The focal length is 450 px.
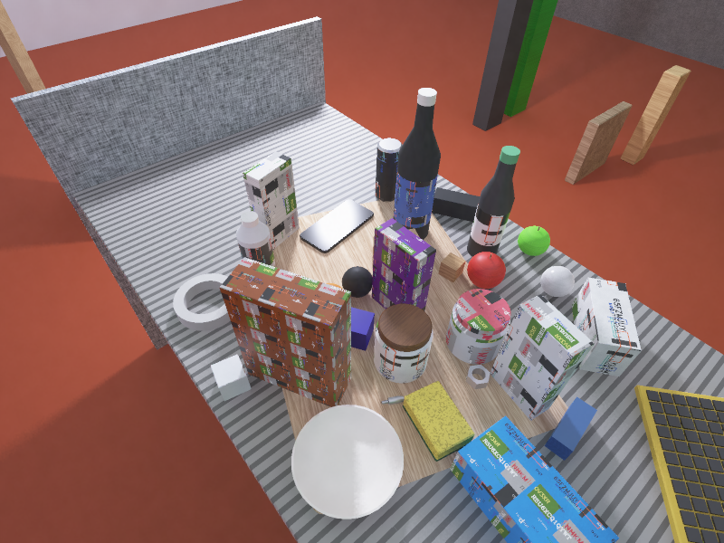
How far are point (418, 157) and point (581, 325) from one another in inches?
15.61

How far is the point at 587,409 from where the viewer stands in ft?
2.138

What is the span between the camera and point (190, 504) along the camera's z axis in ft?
3.840

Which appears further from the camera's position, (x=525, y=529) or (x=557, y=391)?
(x=557, y=391)

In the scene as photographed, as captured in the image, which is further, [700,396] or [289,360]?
[700,396]

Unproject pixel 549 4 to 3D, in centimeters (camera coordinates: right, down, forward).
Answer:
(89.8, -127.8, 216.4)

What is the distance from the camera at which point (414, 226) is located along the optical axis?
35.35 inches

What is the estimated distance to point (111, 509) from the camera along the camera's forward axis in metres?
1.159

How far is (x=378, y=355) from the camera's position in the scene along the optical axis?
0.687m

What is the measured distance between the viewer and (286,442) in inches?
25.44

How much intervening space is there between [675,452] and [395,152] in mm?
682

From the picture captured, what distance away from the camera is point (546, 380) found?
60.5 cm

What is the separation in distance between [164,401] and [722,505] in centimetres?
131.8

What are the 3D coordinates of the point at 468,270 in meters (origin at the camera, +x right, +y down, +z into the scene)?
(0.196, -0.002, 0.832)

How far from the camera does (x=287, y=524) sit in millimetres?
577

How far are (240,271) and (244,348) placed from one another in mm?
137

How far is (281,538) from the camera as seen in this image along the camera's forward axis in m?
1.121

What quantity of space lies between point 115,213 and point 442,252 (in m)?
0.704

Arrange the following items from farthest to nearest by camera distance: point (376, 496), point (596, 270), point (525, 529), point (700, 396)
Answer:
point (596, 270)
point (700, 396)
point (376, 496)
point (525, 529)

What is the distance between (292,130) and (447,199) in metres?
0.503

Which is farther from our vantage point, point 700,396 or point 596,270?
point 596,270

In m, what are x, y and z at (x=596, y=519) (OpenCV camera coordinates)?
(0.273, 0.287, 0.526)

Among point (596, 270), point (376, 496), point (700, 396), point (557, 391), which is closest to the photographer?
point (376, 496)
